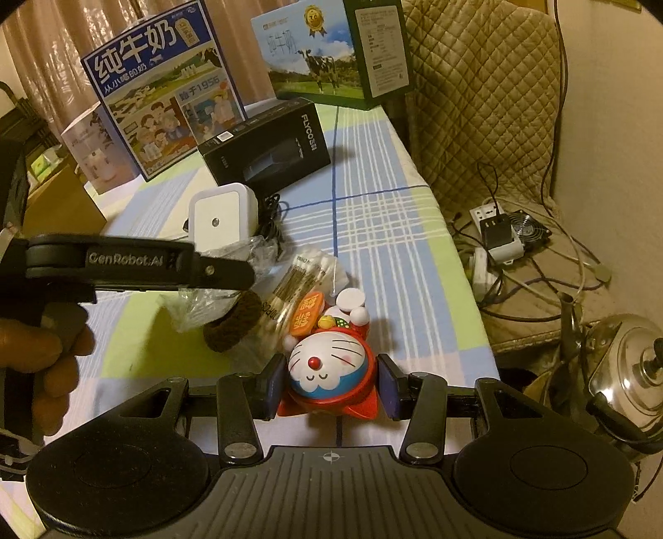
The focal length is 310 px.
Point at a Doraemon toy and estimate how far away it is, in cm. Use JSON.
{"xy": [332, 367], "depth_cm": 11.9}
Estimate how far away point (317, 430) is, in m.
0.161
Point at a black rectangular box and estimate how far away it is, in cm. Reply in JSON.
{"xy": [274, 148], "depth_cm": 29.3}
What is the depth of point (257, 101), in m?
0.605
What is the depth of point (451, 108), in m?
0.538
